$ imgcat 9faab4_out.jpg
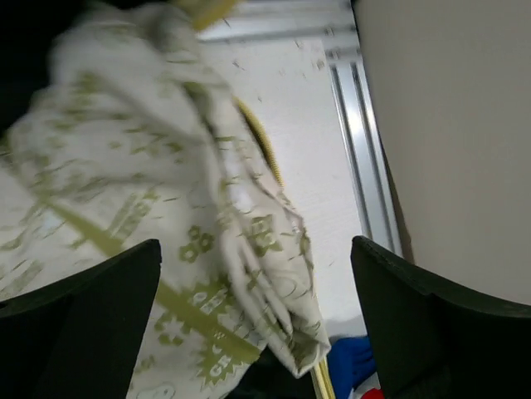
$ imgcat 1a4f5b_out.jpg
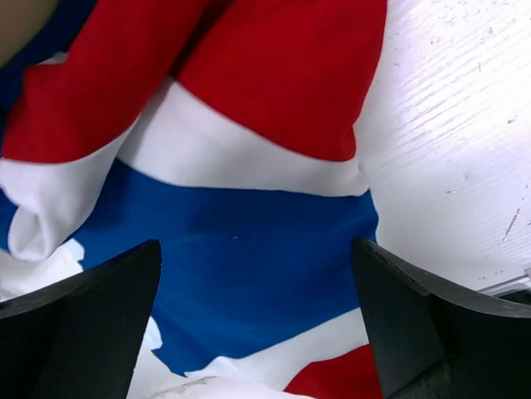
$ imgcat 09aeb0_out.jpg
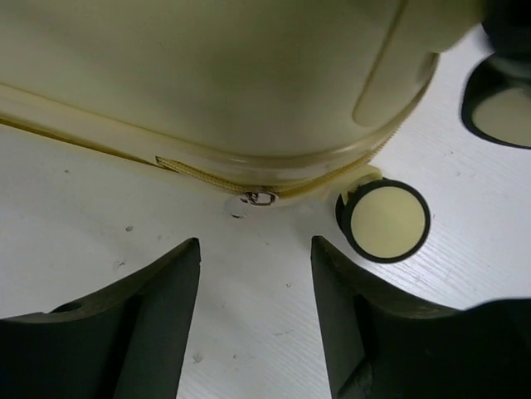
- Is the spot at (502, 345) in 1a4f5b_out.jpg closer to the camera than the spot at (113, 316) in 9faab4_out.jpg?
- Yes
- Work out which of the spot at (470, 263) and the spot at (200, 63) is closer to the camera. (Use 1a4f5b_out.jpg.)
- The spot at (200, 63)
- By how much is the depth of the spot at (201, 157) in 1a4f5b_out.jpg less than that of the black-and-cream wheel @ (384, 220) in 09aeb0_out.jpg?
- 2.5 inches
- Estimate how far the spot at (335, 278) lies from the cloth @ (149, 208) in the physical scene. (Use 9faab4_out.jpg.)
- 9.7 inches
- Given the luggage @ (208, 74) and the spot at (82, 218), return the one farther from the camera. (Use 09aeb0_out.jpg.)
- The spot at (82, 218)
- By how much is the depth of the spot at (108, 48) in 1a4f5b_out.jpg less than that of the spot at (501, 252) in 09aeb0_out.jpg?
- 5.6 inches
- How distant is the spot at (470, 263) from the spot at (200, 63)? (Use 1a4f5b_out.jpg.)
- 7.8 inches
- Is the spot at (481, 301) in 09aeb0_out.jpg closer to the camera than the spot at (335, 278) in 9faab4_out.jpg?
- Yes
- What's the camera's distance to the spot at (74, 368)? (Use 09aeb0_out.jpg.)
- 2.2 inches
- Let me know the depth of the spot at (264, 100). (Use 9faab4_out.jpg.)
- 15.3 inches
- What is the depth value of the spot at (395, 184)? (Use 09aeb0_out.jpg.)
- 8.4 inches
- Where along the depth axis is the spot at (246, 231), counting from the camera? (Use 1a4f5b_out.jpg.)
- 7.3 inches
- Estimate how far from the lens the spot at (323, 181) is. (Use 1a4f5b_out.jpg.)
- 6.2 inches
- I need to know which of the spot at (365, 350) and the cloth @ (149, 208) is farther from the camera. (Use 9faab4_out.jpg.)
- The spot at (365, 350)
